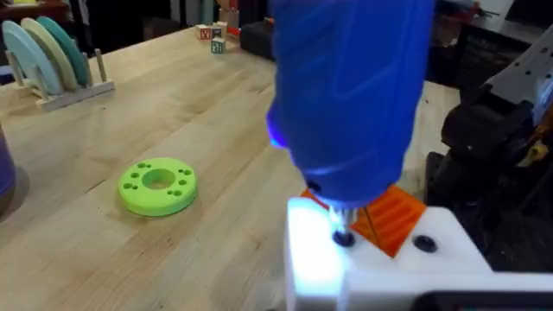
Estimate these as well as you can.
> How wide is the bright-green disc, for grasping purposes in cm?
Approx. 8.7 centimeters.
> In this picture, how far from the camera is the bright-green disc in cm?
Approx. 39.4 centimeters.
